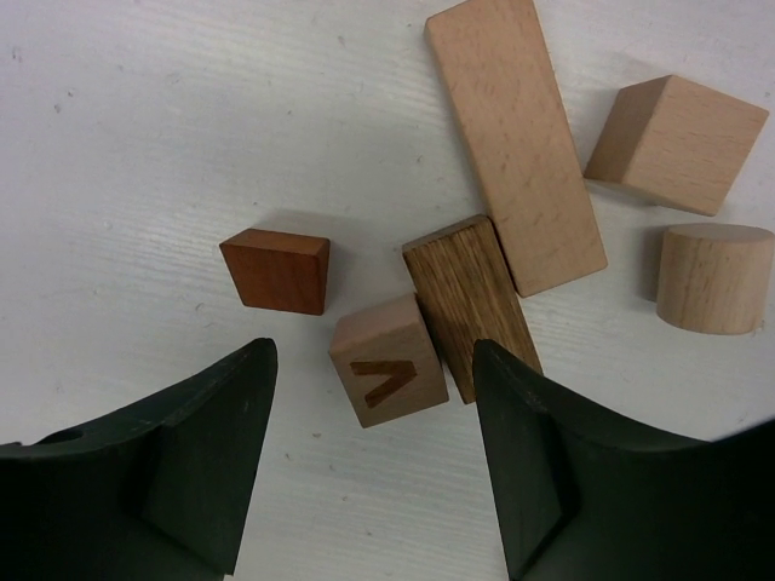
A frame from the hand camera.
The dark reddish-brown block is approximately 3 centimetres in width.
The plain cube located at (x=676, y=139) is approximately 4 centimetres in width.
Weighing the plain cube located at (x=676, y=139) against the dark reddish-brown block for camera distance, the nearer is the plain cube.
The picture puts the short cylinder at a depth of 14 centimetres.
